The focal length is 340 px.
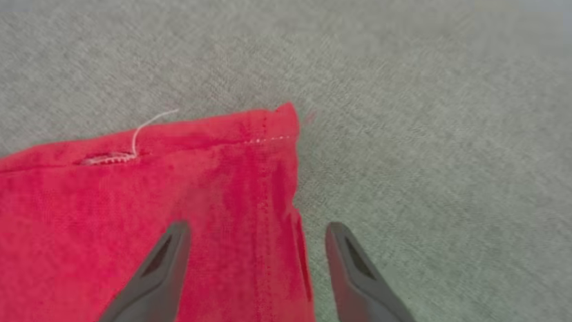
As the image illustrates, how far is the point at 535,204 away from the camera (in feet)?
0.482

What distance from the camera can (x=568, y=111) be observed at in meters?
0.161

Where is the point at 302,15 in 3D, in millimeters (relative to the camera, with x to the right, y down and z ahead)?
(7, -63, 150)

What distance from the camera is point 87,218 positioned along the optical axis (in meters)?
0.123

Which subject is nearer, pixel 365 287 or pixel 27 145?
pixel 365 287

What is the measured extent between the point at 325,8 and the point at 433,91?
0.193 ft

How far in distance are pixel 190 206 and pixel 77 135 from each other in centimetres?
5.3

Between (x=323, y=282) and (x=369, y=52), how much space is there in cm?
9.7

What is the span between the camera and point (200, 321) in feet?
0.401

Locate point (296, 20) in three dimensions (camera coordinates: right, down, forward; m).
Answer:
(0.004, -0.061, 0.149)

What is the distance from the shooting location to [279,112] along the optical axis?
0.137 m

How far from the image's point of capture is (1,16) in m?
0.131

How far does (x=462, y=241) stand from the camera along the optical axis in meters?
0.138

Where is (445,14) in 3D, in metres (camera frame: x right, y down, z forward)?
(0.072, -0.066, 0.162)

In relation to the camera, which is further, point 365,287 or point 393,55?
point 393,55

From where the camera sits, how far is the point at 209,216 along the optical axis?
0.127m

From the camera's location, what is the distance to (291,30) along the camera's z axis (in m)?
0.147

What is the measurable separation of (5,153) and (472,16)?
0.210 m

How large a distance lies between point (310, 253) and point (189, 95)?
0.078 m

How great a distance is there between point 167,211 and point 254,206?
0.033 m

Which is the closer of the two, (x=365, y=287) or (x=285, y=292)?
(x=365, y=287)
